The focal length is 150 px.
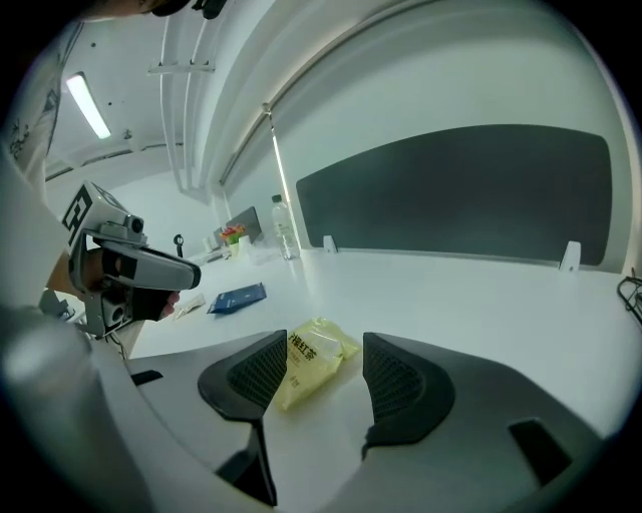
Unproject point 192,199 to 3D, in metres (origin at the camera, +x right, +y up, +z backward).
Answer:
(-2.556, 1.191, -2.349)

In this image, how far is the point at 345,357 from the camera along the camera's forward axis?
13.1 cm

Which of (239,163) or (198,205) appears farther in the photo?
(198,205)

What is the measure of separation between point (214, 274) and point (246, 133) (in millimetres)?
1357

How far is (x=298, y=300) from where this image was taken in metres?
0.261

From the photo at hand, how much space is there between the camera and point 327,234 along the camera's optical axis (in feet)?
1.529

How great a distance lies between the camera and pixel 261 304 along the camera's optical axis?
10.68 inches

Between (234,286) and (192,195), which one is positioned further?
(192,195)

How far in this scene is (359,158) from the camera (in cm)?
30.4

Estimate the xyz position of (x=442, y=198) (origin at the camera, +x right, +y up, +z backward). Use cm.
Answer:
(22.6, 11.4, -22.8)

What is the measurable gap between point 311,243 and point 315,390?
45.9 cm

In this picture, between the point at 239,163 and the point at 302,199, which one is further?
the point at 239,163

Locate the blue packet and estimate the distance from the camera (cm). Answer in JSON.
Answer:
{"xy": [236, 297], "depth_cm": 29.0}

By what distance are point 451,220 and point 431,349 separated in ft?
0.927

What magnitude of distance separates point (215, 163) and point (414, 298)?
7.767ft

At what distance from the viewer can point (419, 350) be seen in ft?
0.201

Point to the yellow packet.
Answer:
(311, 363)

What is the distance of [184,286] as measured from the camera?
0.375ft

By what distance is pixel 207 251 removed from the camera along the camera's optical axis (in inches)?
62.50
